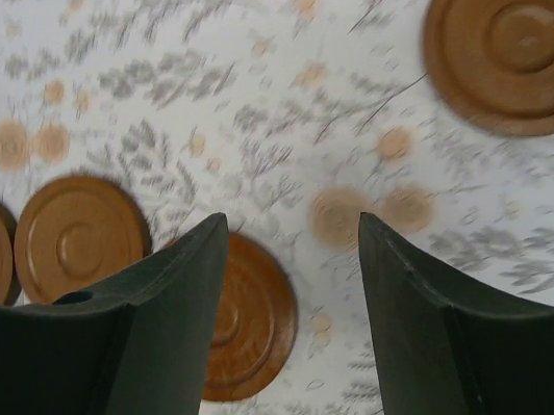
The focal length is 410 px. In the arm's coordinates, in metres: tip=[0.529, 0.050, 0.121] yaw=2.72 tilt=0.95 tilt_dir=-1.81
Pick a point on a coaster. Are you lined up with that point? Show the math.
Coaster: pixel (81, 230)
Going straight down, the gripper lands at: (337, 209)
Gap right in the image ≈ -0.182 m
Gap up in the image ≈ -0.017 m
Image right, in the arm's axes = (cos(yaw), sin(yaw)) = (cos(2.72), sin(2.72)) = (-0.912, 0.409)
Image up, in the arm's axes = (-sin(yaw), cos(yaw)) = (-0.409, -0.912)
Move = gap right × image right + gap up × image up = -0.182 × (-0.912, 0.409) + (-0.017) × (-0.409, -0.912) = (0.173, -0.059) m
Goal = tip + move = (0.529, 0.050) + (0.173, -0.059) = (0.702, -0.009) m
Distance to move = √(0.173² + (-0.059)²) = 0.183 m
Lined up (within 0.02 m)? 0.183 ≥ 0.02, so no
